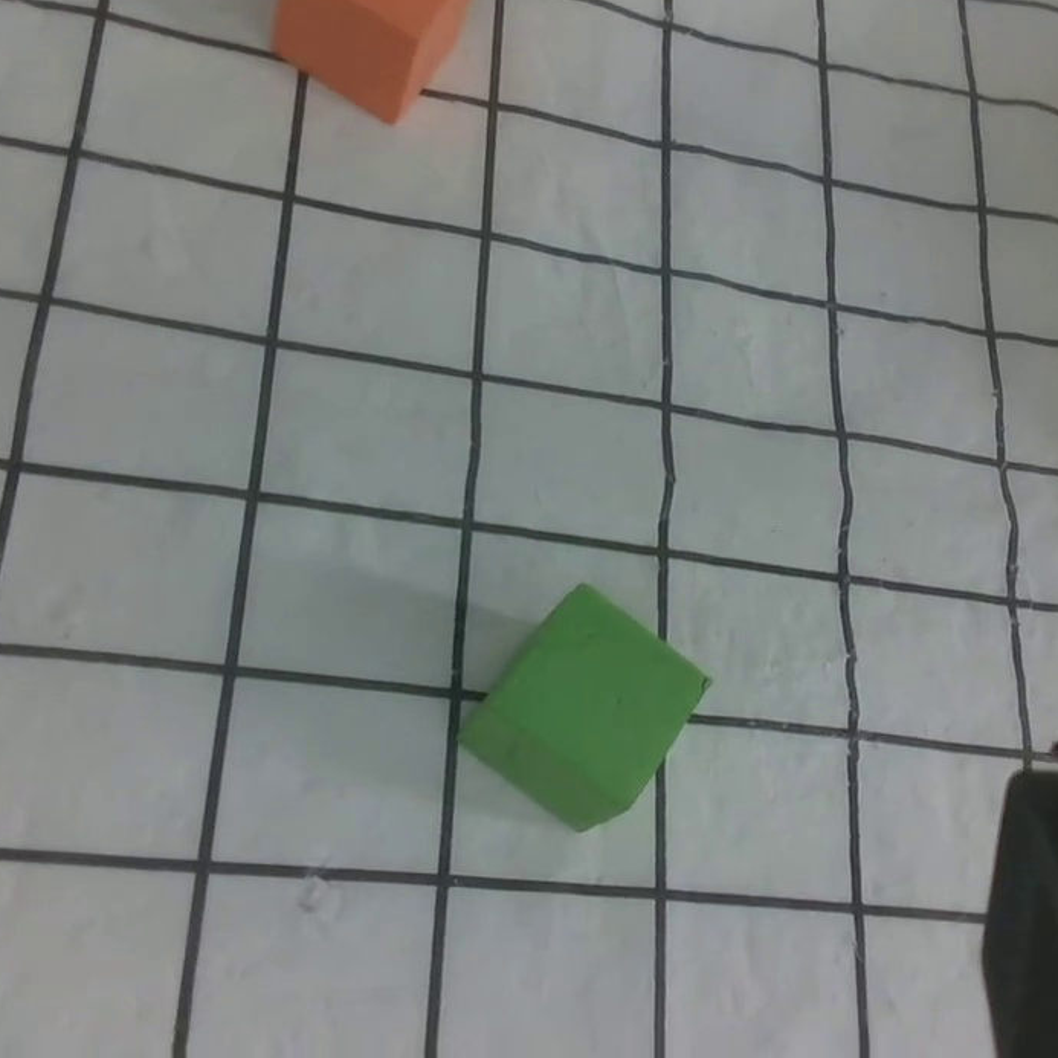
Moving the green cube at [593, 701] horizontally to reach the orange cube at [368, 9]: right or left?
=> Left
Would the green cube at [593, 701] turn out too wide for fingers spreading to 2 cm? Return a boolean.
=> True
